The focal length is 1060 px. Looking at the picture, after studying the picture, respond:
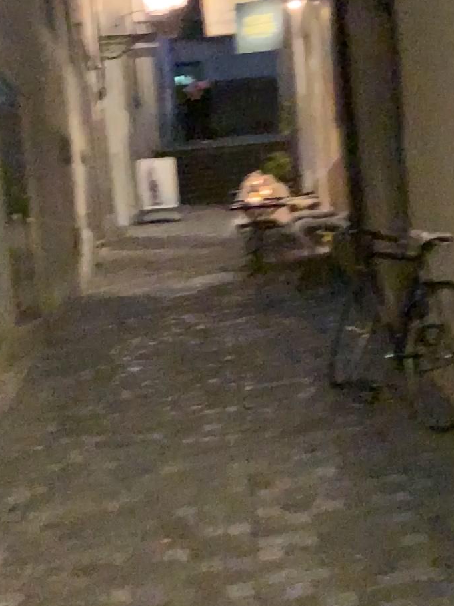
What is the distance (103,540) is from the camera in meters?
3.67

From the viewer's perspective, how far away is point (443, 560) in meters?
3.25

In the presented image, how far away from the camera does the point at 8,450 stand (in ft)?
15.6

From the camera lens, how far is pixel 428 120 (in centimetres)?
484

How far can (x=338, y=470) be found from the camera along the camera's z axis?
423 centimetres
